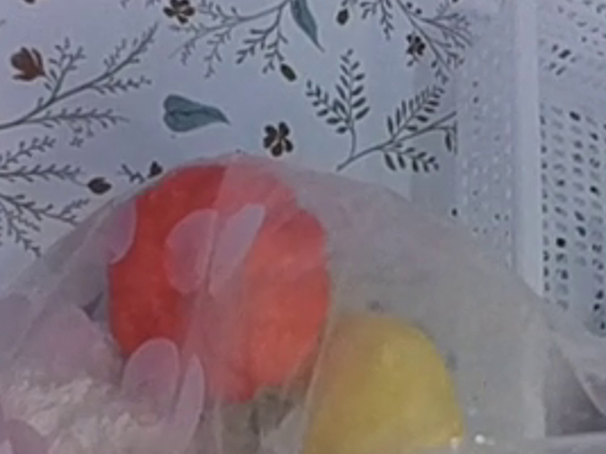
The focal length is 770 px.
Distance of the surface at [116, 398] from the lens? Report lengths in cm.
24.7 centimeters
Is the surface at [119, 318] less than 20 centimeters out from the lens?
no
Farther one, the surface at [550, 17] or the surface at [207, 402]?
the surface at [550, 17]
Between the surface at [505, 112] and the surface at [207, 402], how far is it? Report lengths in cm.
18.8 centimeters
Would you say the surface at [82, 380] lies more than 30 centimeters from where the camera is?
no
